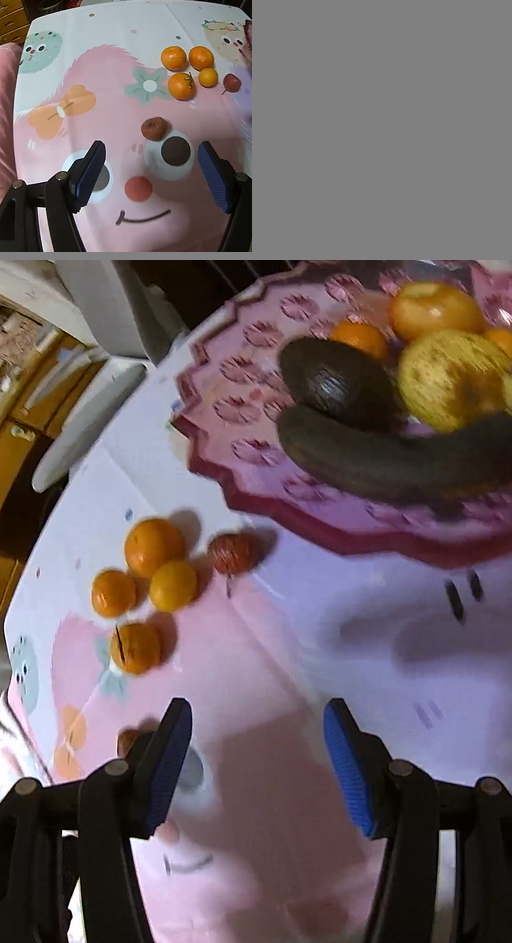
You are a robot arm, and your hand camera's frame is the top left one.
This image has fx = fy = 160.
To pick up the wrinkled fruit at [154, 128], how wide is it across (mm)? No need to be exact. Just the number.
32
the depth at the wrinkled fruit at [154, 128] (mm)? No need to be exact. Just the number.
193
